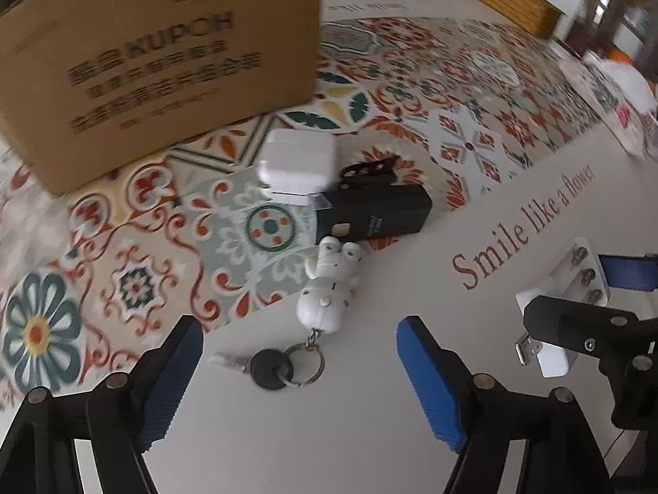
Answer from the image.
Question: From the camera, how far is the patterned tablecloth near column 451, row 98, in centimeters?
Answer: approx. 25.4 cm

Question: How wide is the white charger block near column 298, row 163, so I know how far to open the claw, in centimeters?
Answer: approx. 4.6 cm

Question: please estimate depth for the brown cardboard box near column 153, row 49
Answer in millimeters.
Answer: approx. 138 mm

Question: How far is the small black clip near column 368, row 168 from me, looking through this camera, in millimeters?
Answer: approx. 189 mm

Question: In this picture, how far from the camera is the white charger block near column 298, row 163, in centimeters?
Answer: approx. 17.1 cm

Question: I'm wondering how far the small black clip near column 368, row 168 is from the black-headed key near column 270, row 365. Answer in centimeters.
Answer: approx. 13.1 cm

